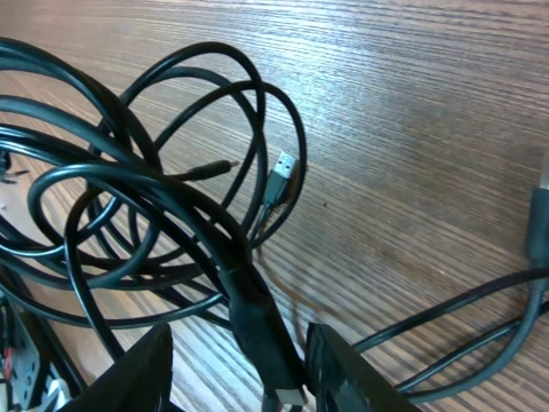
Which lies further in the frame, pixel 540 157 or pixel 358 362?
pixel 540 157

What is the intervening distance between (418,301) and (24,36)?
2.015ft

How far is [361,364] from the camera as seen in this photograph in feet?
0.236

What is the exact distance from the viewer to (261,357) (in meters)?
0.101

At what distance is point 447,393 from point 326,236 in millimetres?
88

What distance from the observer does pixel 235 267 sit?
0.094 meters

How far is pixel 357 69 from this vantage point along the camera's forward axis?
0.200 metres

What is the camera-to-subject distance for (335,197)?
0.663 ft

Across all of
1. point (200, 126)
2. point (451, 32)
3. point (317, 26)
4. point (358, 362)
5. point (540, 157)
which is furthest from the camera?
point (200, 126)

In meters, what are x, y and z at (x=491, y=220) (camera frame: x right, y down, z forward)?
(0.089, 0.006, 0.160)

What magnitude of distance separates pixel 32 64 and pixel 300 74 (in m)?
0.164

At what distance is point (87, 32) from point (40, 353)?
0.339m

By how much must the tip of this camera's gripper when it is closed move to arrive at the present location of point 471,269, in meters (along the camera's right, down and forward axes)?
(0.091, -0.008, 0.069)

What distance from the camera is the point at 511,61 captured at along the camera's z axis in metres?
0.161

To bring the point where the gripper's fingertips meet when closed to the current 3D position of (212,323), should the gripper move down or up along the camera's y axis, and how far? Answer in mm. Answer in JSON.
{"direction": "down", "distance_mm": 43}

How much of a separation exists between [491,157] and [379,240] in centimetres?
6.0

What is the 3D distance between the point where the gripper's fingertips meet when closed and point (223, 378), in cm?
16.5

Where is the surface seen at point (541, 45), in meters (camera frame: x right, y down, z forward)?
(0.106, -0.064, 0.155)

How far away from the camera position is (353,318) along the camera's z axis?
19.1 centimetres

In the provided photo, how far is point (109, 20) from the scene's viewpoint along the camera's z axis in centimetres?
36.1

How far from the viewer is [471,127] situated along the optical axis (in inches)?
6.58

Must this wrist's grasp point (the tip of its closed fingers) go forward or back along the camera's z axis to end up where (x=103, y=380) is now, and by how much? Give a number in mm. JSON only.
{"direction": "back", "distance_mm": 33}

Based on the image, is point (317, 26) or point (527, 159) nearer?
point (527, 159)

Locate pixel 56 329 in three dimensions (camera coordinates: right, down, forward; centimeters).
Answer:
(-23.6, 13.4, 38.2)

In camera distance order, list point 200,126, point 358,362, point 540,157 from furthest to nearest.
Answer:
1. point 200,126
2. point 540,157
3. point 358,362

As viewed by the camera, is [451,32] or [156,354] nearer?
[156,354]

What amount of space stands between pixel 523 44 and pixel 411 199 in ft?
0.250
